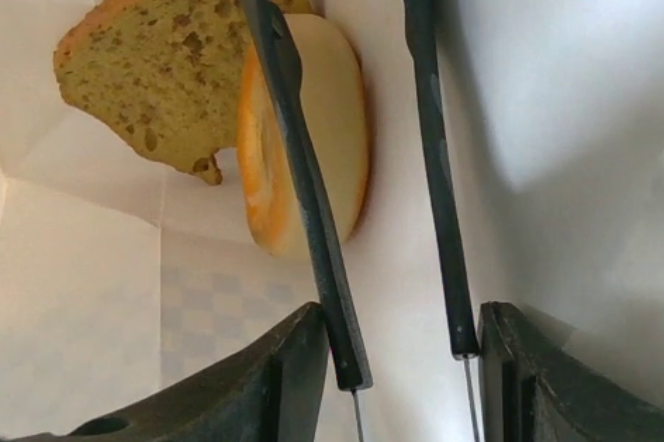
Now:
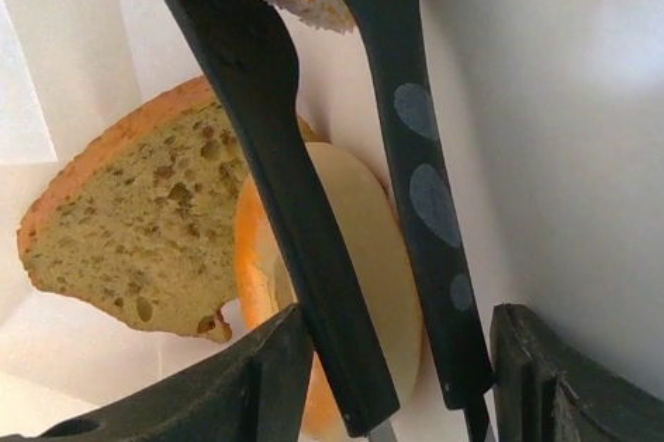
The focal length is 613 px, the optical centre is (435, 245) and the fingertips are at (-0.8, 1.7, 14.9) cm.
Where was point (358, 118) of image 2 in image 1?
[348, 3]
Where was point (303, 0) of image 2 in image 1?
out of view
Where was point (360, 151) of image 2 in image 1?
[346, 28]
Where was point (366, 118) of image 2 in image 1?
[355, 7]
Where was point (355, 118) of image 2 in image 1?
[346, 1]
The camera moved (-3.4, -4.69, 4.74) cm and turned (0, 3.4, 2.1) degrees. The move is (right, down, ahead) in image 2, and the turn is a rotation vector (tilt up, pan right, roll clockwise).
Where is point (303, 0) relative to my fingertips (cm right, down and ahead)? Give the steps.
Match in image 1: out of view, so can't triangulate
Depth ~ 13.1 cm
Right of the camera = (x - centre x) * depth / focal length = (303 - 435) * 13.1 / 613 = -2.8 cm
Down from the camera = (y - centre y) * depth / focal length = (0 - 245) * 13.1 / 613 = -5.2 cm
Offset = (right, down, depth) - fingertips = (-2.8, -5.2, 13.1) - (-0.8, 1.7, 14.9) = (-2.0, -6.9, -1.8) cm
If I closed now, would that point be between the fingertips? no
